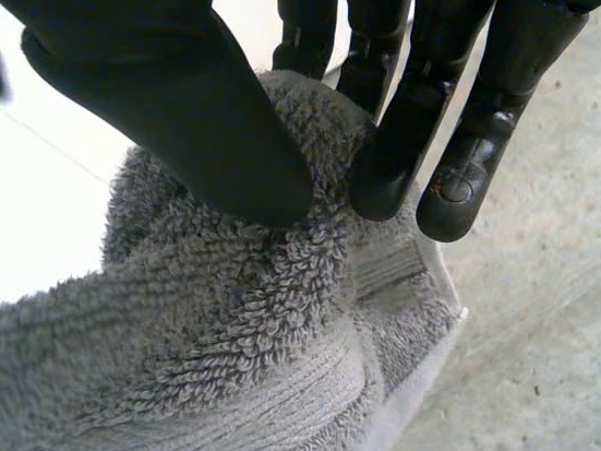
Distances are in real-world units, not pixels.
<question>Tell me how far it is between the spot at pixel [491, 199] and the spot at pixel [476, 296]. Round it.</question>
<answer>15 centimeters</answer>
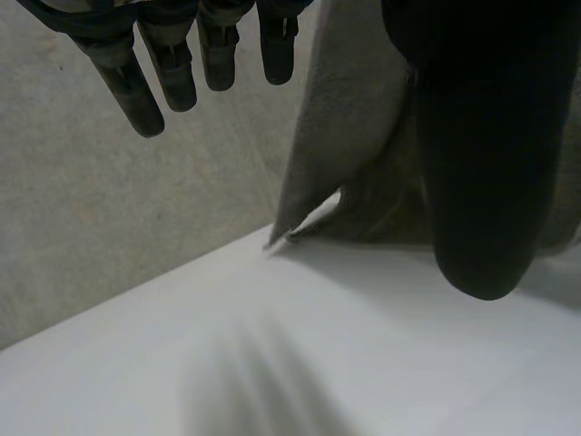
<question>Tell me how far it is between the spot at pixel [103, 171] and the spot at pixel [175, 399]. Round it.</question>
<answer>44 centimeters</answer>
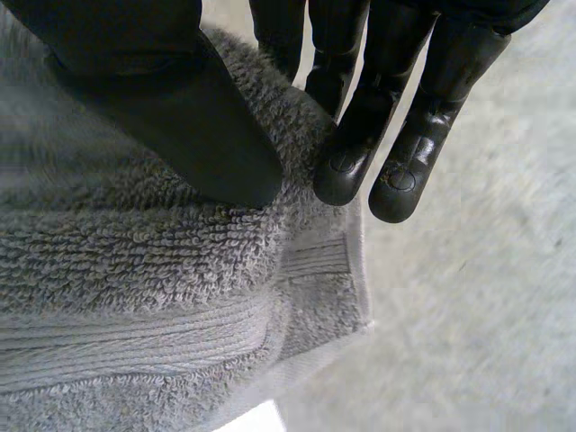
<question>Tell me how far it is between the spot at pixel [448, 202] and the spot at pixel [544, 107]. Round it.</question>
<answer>22 centimeters</answer>
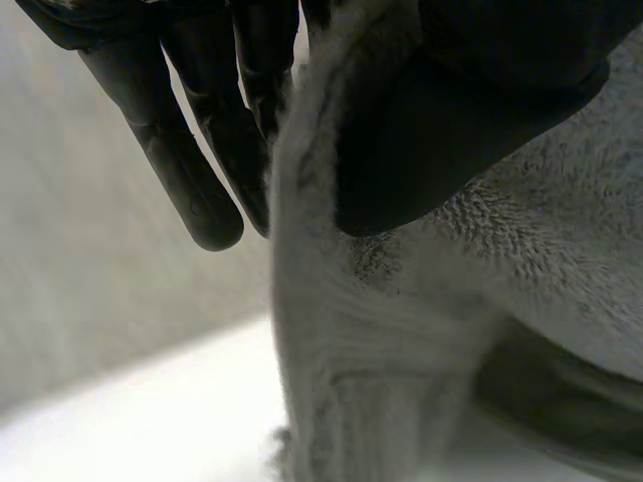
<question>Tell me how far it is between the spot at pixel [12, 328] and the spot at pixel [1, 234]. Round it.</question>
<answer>14 centimeters</answer>
